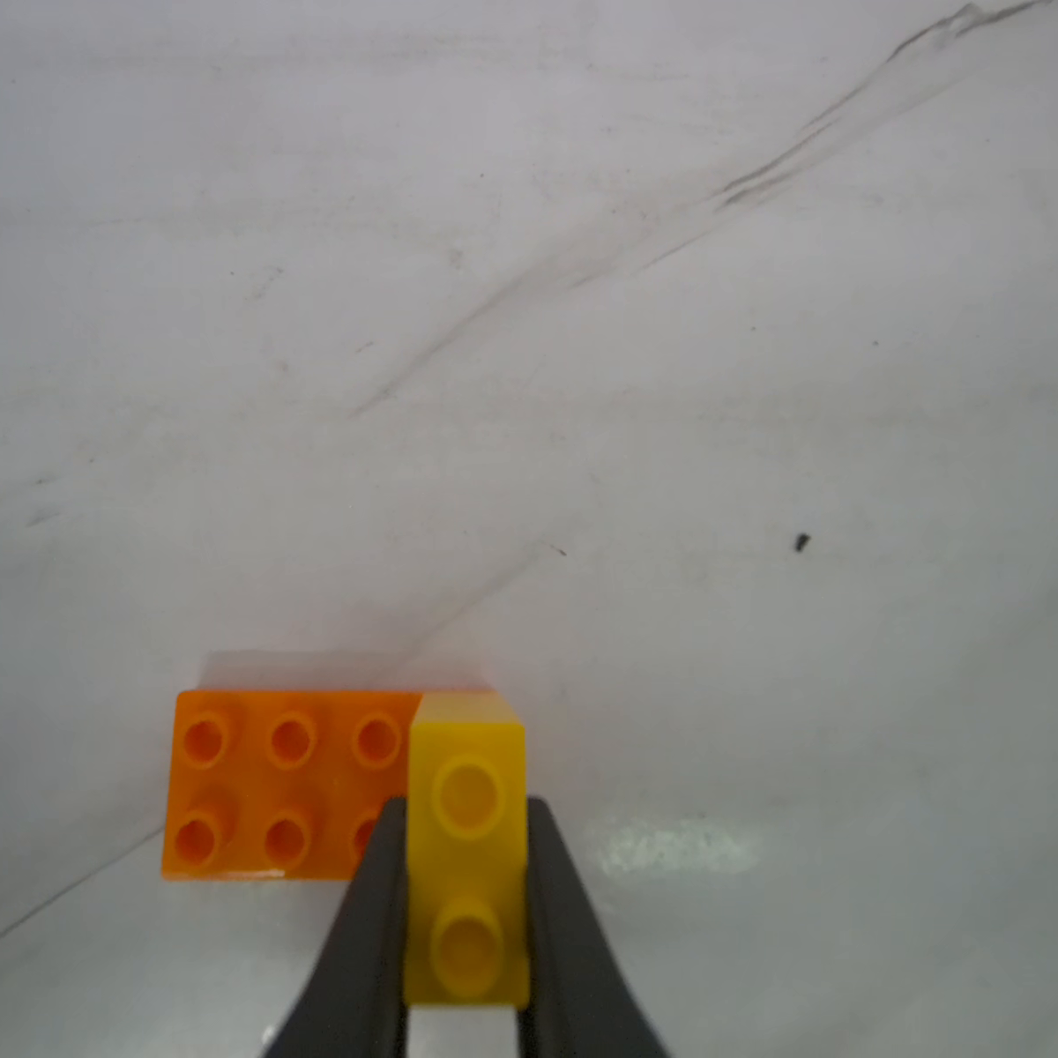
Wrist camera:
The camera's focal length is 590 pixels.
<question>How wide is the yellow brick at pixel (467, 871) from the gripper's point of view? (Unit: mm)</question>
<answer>16 mm.</answer>
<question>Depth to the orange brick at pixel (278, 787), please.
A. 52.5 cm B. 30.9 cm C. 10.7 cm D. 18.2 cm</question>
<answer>C</answer>
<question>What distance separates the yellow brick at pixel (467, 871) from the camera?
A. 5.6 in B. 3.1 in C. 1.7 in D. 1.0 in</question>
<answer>B</answer>
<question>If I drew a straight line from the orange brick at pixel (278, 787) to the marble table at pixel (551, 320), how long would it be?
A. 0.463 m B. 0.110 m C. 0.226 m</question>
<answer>B</answer>
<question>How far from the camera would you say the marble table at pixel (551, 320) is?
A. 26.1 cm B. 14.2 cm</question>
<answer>B</answer>
